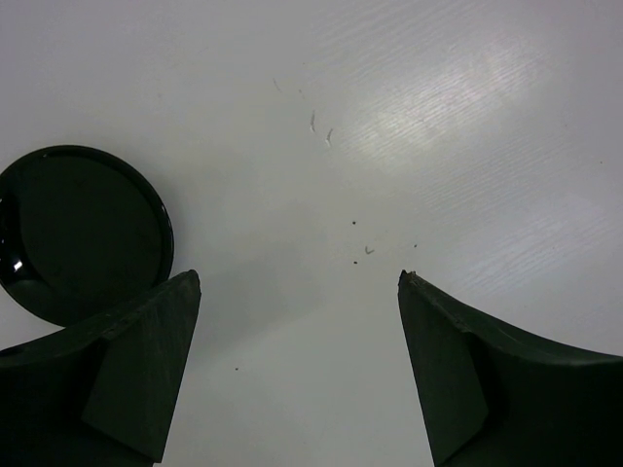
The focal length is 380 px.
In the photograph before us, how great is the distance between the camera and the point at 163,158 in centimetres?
30.6

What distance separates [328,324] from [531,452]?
0.903 ft

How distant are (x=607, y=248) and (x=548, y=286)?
0.060 meters

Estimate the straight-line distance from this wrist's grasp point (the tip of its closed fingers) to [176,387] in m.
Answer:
0.056

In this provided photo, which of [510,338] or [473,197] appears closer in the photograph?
[510,338]

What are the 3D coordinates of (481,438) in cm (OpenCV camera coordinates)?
(3.4, 4.2, 7.8)

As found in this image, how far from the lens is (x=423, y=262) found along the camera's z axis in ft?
1.072

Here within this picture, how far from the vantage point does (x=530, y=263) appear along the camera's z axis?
32.9 cm

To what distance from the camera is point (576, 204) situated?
1.052 ft

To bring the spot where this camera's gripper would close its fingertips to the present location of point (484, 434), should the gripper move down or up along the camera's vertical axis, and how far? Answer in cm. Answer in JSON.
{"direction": "down", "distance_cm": 2.2}

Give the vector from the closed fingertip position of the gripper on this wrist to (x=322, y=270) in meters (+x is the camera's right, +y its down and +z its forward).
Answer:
(0.013, 0.013, 0.177)

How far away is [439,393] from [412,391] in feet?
0.895

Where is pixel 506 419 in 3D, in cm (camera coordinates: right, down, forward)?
(3.4, 3.3, 6.7)

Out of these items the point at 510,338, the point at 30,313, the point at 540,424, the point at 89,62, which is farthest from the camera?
the point at 30,313

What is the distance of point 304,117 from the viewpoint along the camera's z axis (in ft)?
0.994

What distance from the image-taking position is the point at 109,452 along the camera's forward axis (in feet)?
0.279

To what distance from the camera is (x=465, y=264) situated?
32.8 cm

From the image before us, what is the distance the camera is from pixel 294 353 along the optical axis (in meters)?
0.340

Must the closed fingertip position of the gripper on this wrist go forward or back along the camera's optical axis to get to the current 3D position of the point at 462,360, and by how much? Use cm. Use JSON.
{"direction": "back", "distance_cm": 6.3}

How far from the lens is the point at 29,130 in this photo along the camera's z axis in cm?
30.0

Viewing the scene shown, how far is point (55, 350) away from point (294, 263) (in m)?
0.253

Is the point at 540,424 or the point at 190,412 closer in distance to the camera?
the point at 540,424

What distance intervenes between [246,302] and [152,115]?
17.1 centimetres

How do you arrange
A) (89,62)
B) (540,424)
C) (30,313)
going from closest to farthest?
(540,424) → (89,62) → (30,313)

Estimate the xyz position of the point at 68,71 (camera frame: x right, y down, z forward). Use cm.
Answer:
(-19.2, -12.6, 29.3)

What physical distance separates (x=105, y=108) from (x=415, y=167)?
0.252 metres

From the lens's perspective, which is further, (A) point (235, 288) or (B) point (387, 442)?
(B) point (387, 442)
